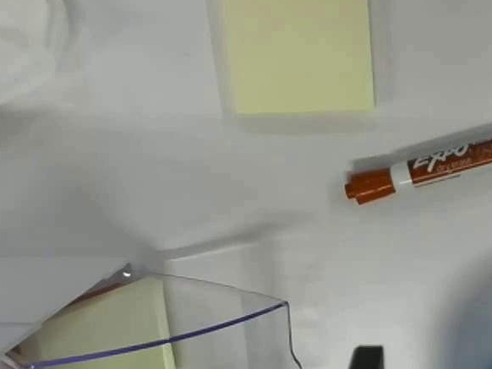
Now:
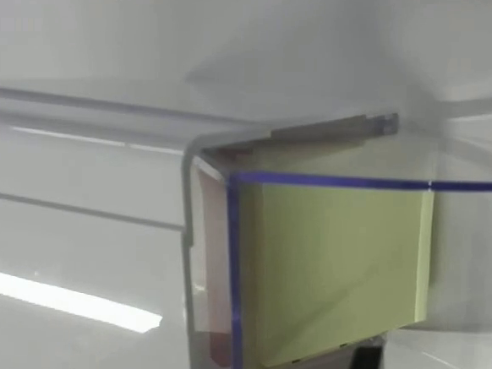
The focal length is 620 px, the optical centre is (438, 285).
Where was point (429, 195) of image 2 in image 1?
[164, 310]
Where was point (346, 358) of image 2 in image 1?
out of view
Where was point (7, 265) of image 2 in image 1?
out of view
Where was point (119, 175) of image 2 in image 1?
out of view
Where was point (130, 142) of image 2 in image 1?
out of view
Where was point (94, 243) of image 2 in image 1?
out of view
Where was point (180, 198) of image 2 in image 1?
out of view
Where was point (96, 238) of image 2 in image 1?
out of view
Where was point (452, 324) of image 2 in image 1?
out of view
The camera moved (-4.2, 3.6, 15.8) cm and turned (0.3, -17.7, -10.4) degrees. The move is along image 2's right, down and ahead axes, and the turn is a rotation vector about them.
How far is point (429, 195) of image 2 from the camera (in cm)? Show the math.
Same point in image 1: (164, 310)
Lens distortion: small
Corrected for the turn = (164, 310) rotated by (-0.3, 17.7, 10.4) degrees = (370, 282)
Shift in y = 282 − 195 = 87 px
Pixels from centre = 282 − 285 = -3 px
Depth = (focal length × move down − pixels from centre × move ahead) / shift = (620 × 3.6 − (-3) × 15.8) / 87 = (2232 − (-47.4)) / 87 = 2279.4 / 87 = 26.2 cm
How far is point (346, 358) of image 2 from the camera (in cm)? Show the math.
Same point in image 1: out of view, so can't triangulate
Depth ≈ 25.4 cm
